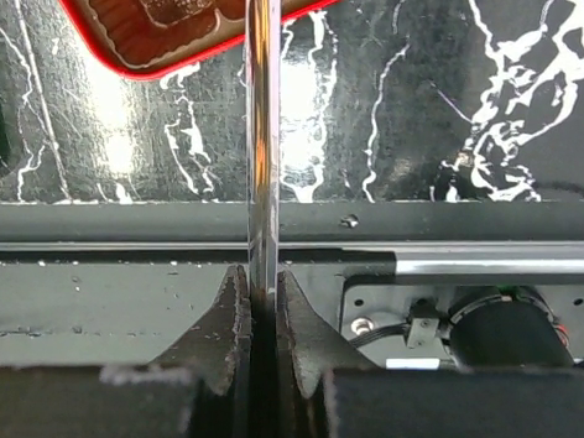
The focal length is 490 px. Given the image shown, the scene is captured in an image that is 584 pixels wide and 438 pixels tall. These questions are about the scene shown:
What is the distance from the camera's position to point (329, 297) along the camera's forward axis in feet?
1.050

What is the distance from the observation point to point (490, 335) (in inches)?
11.37

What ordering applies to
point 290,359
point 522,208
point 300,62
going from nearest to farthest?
point 290,359 < point 300,62 < point 522,208

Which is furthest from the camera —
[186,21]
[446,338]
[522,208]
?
[446,338]

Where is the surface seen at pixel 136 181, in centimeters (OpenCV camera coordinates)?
(-8.8, -2.1, 27.2)

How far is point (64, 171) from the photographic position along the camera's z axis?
268 millimetres

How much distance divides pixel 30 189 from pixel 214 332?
0.752ft

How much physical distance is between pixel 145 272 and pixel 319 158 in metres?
0.135

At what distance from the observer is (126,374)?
0.034 m

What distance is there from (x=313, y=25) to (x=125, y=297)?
20.8 centimetres

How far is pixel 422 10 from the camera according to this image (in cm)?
22.6

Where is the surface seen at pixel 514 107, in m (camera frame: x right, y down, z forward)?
(0.114, -0.058, 0.253)

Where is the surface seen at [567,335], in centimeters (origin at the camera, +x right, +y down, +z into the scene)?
(18.6, 7.9, 33.2)

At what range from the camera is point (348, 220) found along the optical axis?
0.311 m

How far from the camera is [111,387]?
0.108ft

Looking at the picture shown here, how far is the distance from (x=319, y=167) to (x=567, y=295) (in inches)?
7.19

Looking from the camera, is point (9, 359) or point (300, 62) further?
point (9, 359)

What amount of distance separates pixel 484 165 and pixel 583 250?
0.104m

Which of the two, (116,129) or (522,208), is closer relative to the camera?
(116,129)

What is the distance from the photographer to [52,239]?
0.309 metres

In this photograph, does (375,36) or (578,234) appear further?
(578,234)

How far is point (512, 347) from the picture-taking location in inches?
10.89

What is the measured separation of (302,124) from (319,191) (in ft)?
0.137
